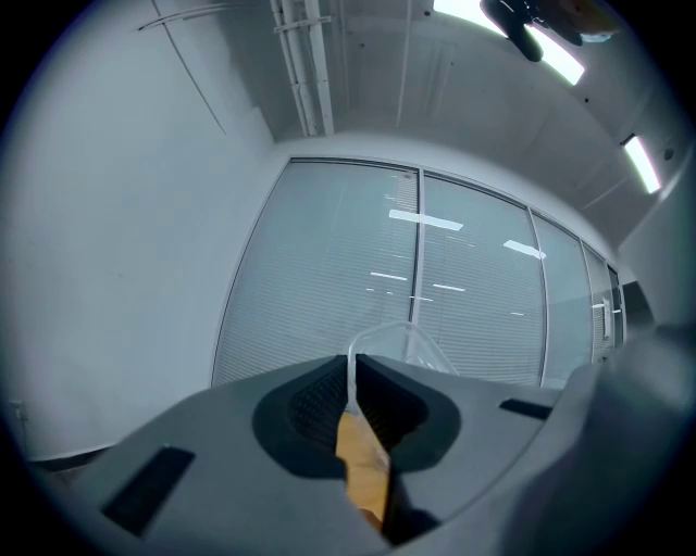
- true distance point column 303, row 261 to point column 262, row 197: 59.4 centimeters
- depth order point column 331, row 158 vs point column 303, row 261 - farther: point column 331, row 158
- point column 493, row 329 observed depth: 76.4 centimeters
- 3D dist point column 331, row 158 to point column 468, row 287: 129.7 centimeters
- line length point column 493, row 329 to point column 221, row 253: 171.9 centimeters
